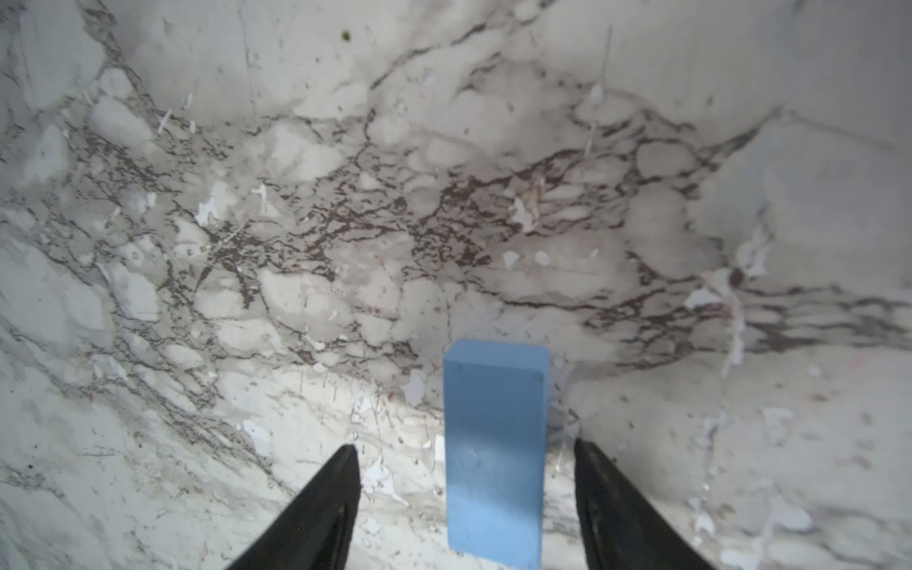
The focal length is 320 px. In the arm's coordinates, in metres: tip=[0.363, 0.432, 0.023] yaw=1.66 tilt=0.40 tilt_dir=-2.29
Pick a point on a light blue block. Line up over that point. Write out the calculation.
Light blue block: pixel (495, 375)
Spot straight below the gripper: (460, 465)
Gap right in the image ≈ 0.011 m
Gap up in the image ≈ 0.031 m
Image right, in the arm's axes = (cos(yaw), sin(yaw)) = (cos(1.66), sin(1.66)) = (-0.089, 0.996)
Image up, in the arm's axes = (-sin(yaw), cos(yaw)) = (-0.996, -0.089)
Move = gap right × image right + gap up × image up = 0.011 × (-0.089, 0.996) + 0.031 × (-0.996, -0.089) = (-0.032, 0.008) m
New position = tip + move = (0.363, 0.432) + (-0.032, 0.008) = (0.331, 0.440) m
Distance to move = √((-0.032)² + 0.008²) = 0.033 m
Already lined up (within 0.02 m)? 0.033 ≥ 0.02, so no
